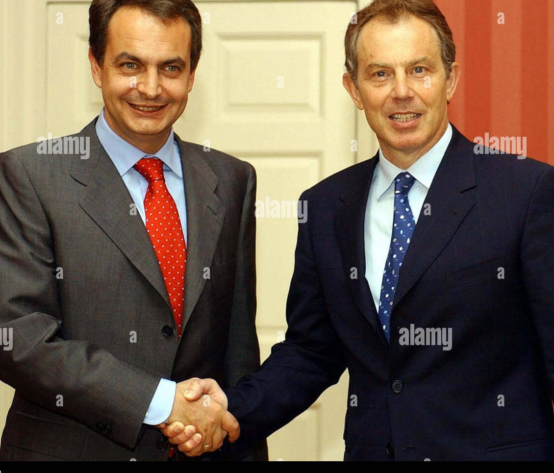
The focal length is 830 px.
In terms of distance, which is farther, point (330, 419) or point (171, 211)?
point (330, 419)

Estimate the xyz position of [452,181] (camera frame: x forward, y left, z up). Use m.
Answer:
(2.02, -0.43, 0.13)

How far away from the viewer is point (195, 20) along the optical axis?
2.30 meters

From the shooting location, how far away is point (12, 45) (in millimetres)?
3449

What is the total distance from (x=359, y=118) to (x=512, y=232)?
5.21ft

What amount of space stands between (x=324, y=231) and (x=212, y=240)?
30 centimetres

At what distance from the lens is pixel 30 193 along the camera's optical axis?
2114 mm

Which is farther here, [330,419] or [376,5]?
[330,419]

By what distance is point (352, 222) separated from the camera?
2.14m

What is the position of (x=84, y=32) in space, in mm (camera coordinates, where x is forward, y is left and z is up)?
(3477, 809, 857)

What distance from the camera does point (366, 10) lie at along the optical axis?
2.13 meters

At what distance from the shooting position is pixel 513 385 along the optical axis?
6.35 ft

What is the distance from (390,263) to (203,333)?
0.53 metres

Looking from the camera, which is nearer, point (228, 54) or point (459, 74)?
point (459, 74)

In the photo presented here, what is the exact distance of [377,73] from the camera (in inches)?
82.0

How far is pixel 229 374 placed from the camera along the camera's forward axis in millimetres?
2352

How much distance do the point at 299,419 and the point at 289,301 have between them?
1253mm

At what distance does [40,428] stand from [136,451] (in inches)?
9.8

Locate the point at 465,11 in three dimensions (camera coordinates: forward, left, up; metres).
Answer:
(3.34, -0.76, 0.91)

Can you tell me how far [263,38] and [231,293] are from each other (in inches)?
59.8
